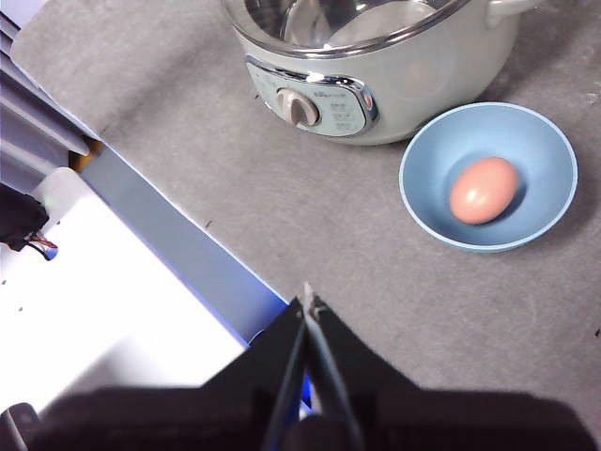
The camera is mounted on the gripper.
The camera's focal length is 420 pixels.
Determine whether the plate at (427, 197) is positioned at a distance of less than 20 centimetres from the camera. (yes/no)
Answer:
no
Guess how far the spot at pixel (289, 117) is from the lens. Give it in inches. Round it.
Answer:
about 13 inches
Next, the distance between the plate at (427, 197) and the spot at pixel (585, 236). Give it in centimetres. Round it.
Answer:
about 12 centimetres
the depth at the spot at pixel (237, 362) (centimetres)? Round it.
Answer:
about 9 centimetres
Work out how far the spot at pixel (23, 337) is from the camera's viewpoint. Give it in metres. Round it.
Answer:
about 0.47 metres
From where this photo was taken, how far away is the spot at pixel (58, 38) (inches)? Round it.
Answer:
about 26 inches
